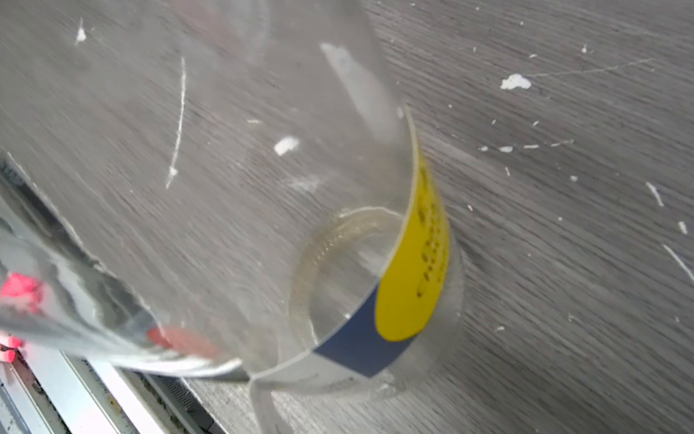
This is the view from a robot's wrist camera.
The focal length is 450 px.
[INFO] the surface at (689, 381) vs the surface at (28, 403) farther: The surface at (28, 403)
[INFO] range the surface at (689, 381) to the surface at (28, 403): 11.5 inches
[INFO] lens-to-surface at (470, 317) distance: 7.0 inches
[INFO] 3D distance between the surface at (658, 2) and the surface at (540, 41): 1.6 inches
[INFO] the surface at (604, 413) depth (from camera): 6.3 inches
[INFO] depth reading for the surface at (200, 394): 7.8 inches
